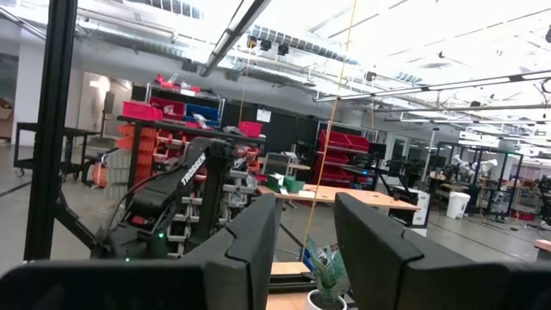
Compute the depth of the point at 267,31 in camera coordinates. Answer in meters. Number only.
4.086

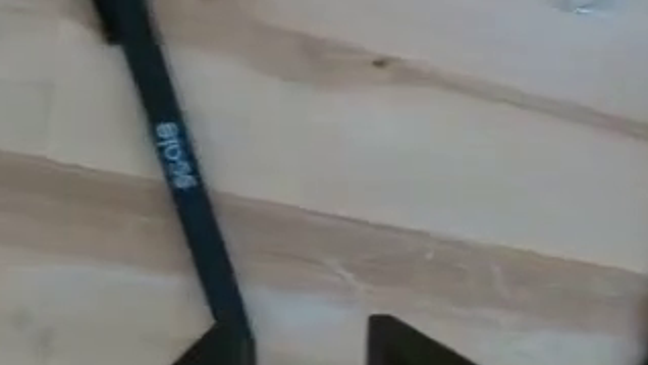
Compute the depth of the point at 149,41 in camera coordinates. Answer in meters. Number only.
0.166

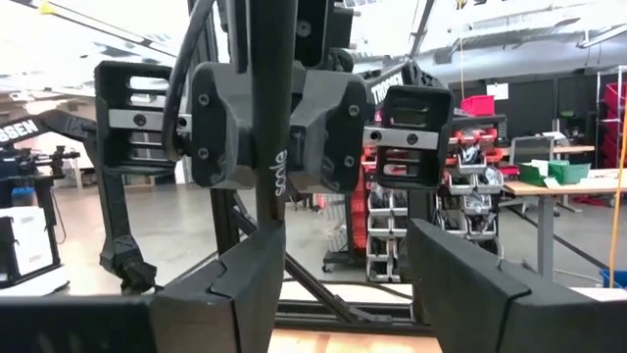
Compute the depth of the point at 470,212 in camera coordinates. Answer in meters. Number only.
1.991

